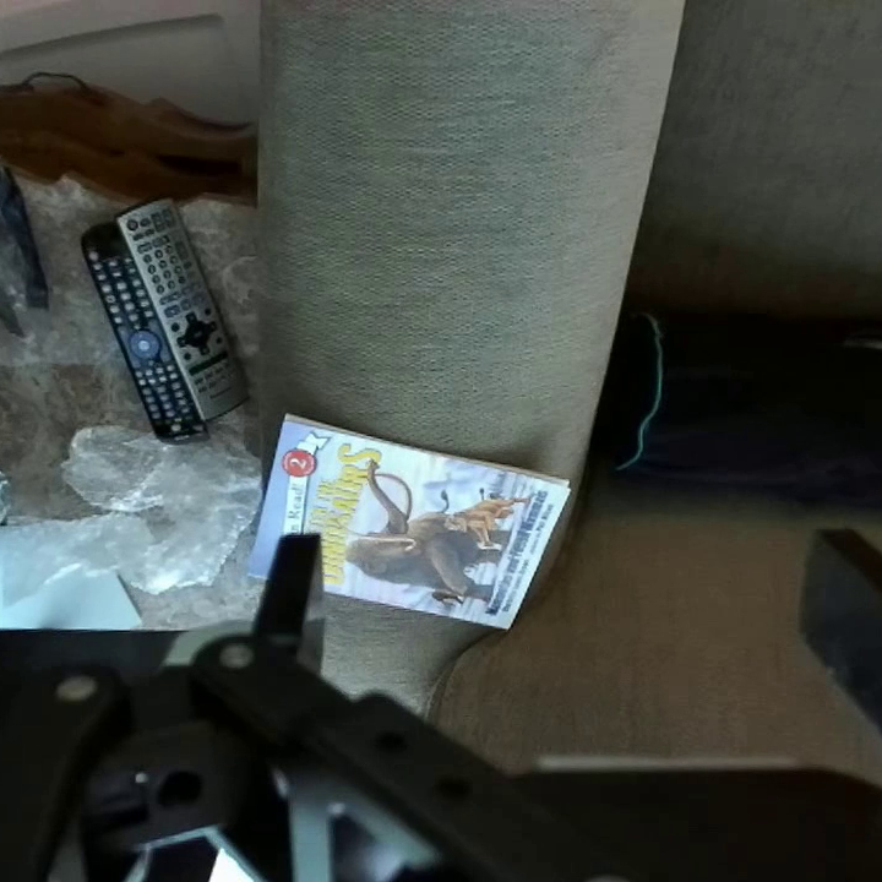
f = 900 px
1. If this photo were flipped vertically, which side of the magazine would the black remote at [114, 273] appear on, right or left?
left
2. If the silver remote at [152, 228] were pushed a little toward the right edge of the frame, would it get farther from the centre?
no
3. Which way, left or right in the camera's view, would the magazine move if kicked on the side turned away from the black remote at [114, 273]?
left
